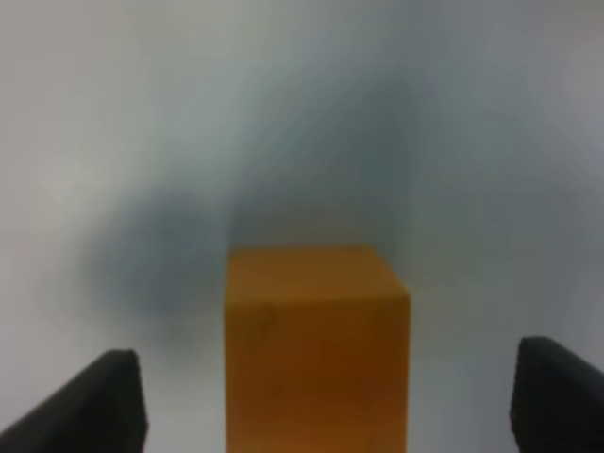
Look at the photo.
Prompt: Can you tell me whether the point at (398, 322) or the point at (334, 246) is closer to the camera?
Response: The point at (398, 322).

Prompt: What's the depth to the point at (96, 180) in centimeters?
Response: About 14.4 centimetres.

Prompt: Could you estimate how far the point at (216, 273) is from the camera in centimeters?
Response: About 15.0 centimetres.

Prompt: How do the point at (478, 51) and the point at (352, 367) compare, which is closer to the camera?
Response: The point at (352, 367).

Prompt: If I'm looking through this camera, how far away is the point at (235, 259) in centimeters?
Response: About 14.4 centimetres.

